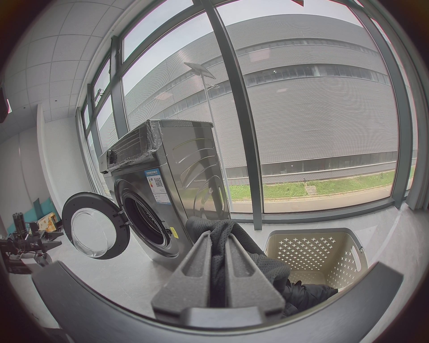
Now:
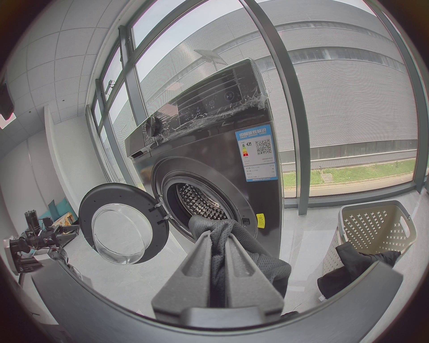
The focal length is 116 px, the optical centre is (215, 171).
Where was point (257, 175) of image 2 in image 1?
[160, 200]
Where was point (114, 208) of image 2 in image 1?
[88, 212]
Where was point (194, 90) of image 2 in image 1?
[126, 139]
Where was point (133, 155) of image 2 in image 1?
[102, 172]
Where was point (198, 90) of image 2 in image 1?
[127, 140]
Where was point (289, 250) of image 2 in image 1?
hidden
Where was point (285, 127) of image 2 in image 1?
[239, 149]
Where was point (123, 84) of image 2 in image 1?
[109, 96]
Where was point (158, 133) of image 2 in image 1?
[113, 162]
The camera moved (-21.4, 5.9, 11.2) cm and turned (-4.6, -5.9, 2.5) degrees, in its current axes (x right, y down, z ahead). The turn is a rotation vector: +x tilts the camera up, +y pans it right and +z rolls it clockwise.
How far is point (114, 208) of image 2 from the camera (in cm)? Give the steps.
Match in image 1: (88, 212)
Lens distortion: too large to triangulate
Estimated depth ≈ 39.1 cm
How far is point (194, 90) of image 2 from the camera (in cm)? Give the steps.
Match in image 1: (126, 139)
Lens distortion: too large to triangulate
Estimated depth ≈ 21.7 cm
